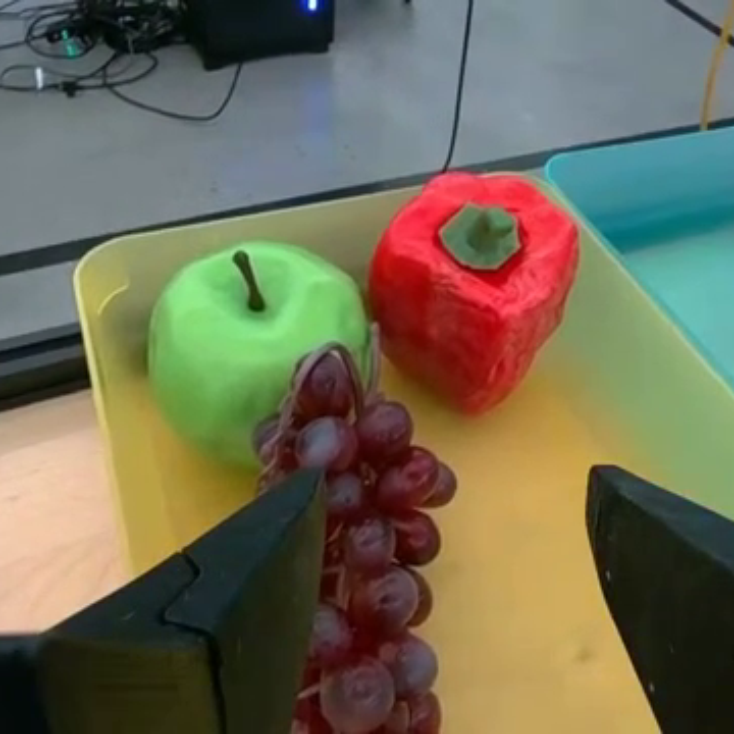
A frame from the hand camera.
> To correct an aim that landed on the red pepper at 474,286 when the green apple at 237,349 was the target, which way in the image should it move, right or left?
left
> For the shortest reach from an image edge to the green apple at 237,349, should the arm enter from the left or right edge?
left
